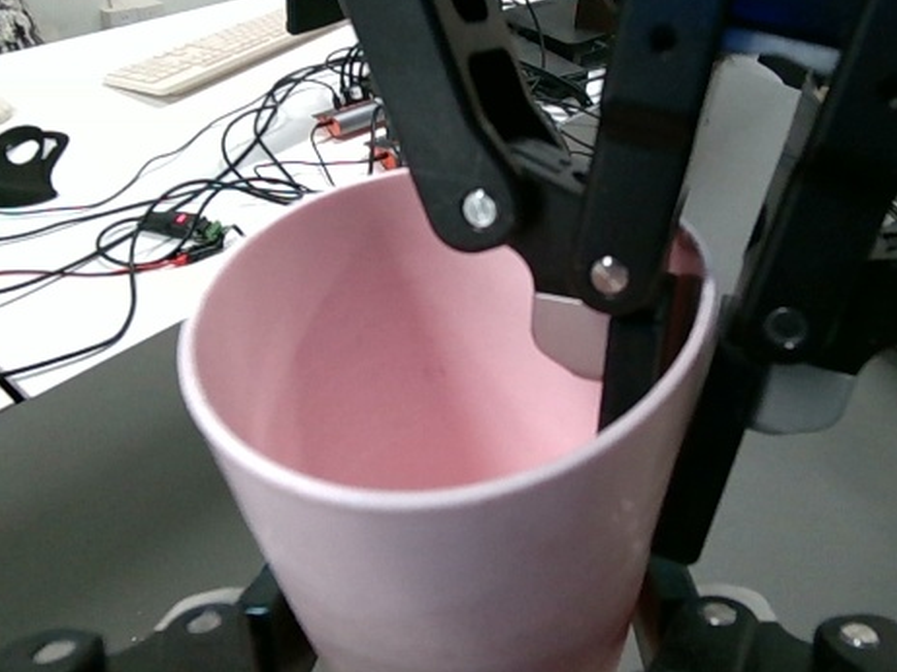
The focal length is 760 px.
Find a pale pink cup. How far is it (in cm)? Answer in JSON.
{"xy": [451, 527], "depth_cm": 7.6}
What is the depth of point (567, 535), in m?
0.083
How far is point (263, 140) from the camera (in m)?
0.984
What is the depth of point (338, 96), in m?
1.056
